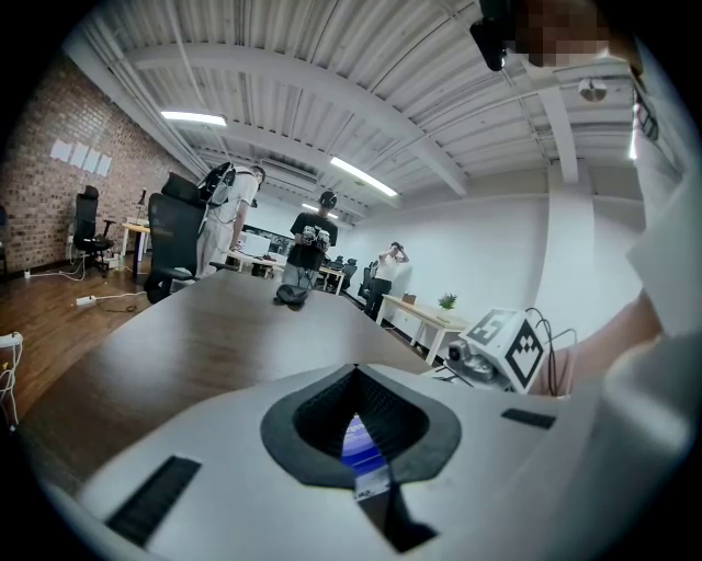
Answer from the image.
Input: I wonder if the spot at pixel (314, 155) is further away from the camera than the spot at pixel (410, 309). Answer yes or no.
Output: yes
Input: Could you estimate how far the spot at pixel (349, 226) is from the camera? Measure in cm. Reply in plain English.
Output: The camera sees the spot at pixel (349, 226) at a depth of 514 cm.
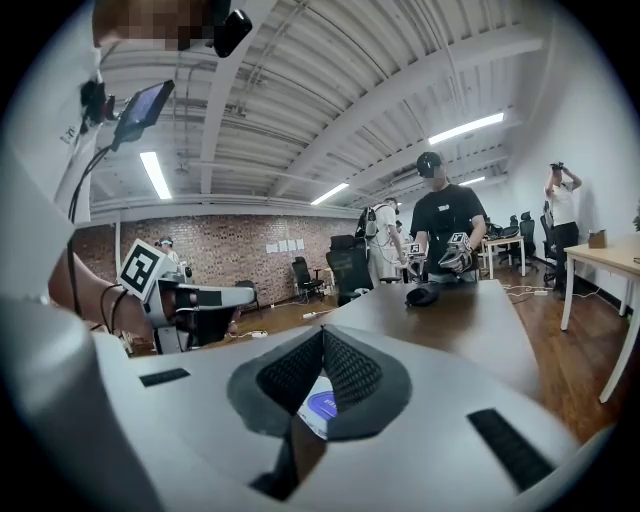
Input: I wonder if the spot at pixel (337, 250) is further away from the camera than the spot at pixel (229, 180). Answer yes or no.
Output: no
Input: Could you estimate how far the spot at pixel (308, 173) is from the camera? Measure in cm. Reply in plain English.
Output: The camera sees the spot at pixel (308, 173) at a depth of 326 cm.
